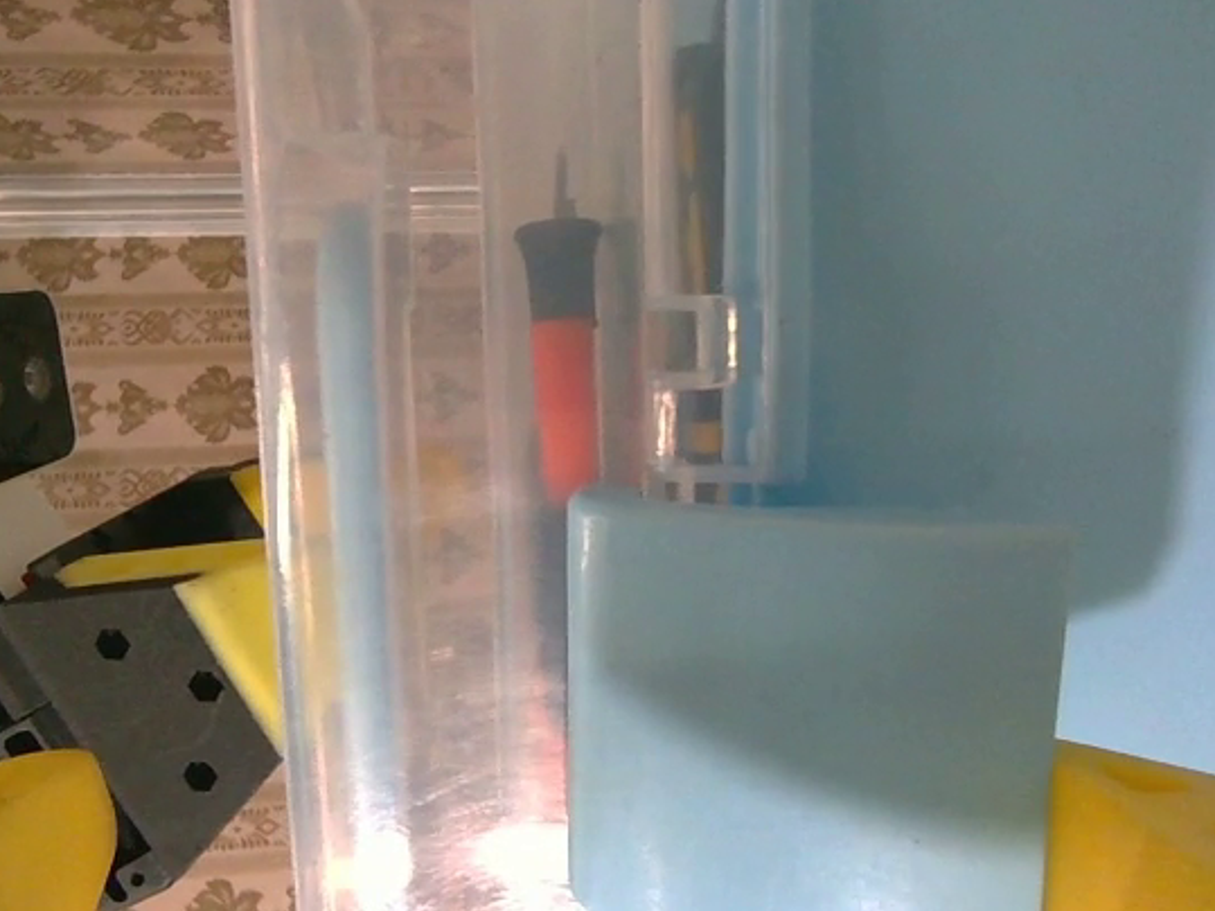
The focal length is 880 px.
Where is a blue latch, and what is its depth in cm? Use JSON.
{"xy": [812, 729], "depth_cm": 8.9}
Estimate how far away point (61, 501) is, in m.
0.734
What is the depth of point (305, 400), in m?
0.104
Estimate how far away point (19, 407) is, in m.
0.203
